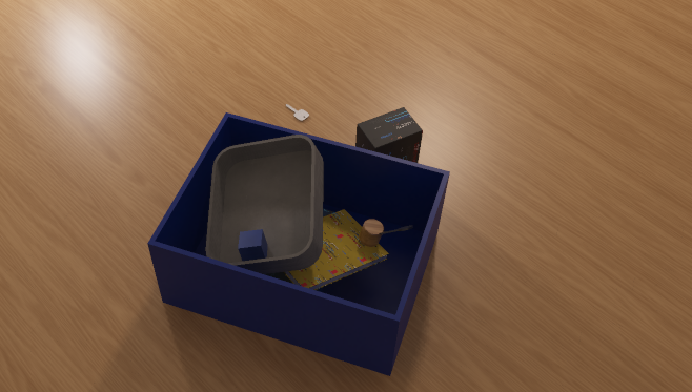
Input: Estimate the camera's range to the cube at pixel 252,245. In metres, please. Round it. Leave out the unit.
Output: 1.3
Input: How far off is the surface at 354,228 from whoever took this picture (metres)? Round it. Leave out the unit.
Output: 1.4
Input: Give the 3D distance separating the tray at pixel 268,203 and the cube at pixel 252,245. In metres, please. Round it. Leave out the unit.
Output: 0.1
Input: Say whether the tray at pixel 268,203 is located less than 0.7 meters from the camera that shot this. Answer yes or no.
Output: no
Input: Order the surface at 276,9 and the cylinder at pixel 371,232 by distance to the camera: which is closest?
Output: cylinder at pixel 371,232
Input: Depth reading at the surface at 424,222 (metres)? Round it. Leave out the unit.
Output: 1.5
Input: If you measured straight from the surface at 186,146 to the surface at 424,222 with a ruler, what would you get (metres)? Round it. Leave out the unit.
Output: 0.5
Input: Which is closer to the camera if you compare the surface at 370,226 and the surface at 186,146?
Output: surface at 370,226
